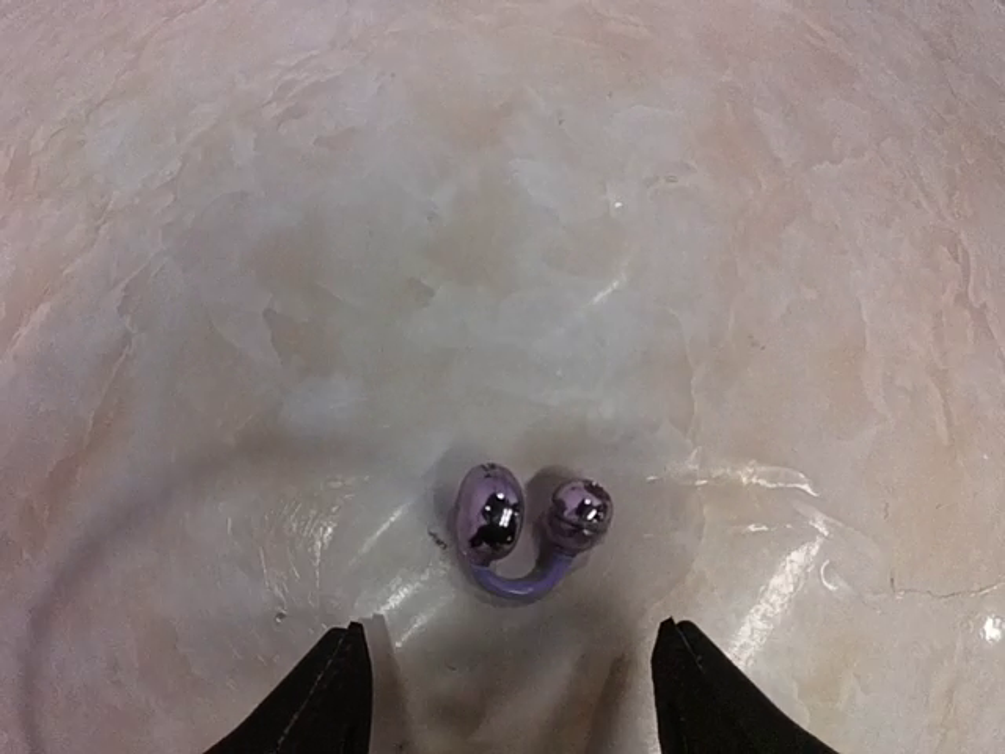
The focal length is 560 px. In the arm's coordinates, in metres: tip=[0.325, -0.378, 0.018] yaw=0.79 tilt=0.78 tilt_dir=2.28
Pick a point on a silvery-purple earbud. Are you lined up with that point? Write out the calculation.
Silvery-purple earbud: at (490, 495)
Where the gripper would land if it went straight down: (507, 644)
Error right in the image ≈ -0.003 m
Error up in the image ≈ 0.029 m
Image right, in the arm's axes = (cos(yaw), sin(yaw)) = (cos(0.79), sin(0.79)) = (0.704, 0.710)
Image up, in the arm's axes = (-sin(yaw), cos(yaw)) = (-0.710, 0.704)
Move = error right × image right + error up × image up = -0.003 × (0.704, 0.710) + 0.029 × (-0.710, 0.704) = (-0.023, 0.018) m
New position = tip + move = (0.325, -0.378) + (-0.023, 0.018) = (0.302, -0.360) m
Distance to move = √((-0.023)² + 0.018²) = 0.029 m
Lined up (within 0.02 m)? 0.029 ≥ 0.02, so no
